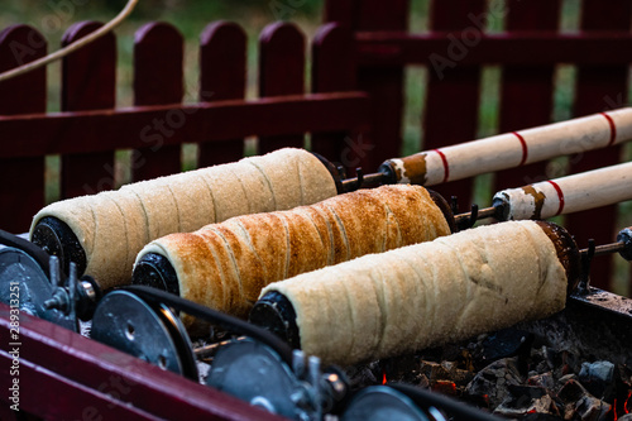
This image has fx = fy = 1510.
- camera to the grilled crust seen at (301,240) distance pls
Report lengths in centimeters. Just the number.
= 112.9
